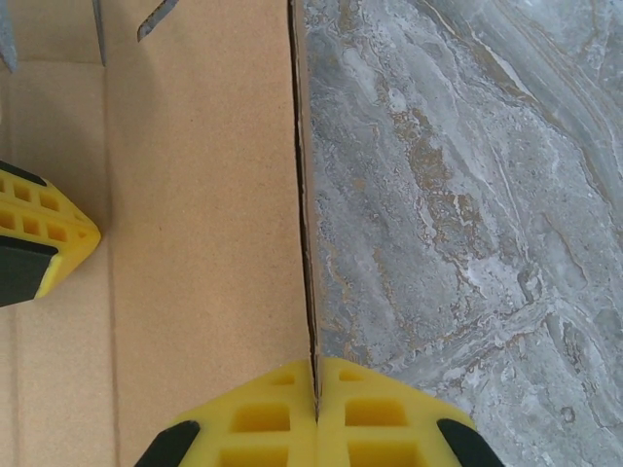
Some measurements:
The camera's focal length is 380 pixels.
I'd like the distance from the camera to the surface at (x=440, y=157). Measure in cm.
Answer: Approximately 26.8 centimetres.
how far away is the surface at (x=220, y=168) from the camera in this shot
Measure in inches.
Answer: It's roughly 7.6 inches from the lens.
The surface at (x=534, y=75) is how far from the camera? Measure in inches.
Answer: The surface at (x=534, y=75) sits about 11.2 inches away.
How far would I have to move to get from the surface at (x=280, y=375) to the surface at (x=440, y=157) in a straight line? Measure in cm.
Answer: Roughly 22.6 centimetres.
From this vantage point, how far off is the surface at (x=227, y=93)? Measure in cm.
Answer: Roughly 19.1 centimetres.
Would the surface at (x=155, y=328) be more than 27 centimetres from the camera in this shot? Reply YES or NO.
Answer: NO
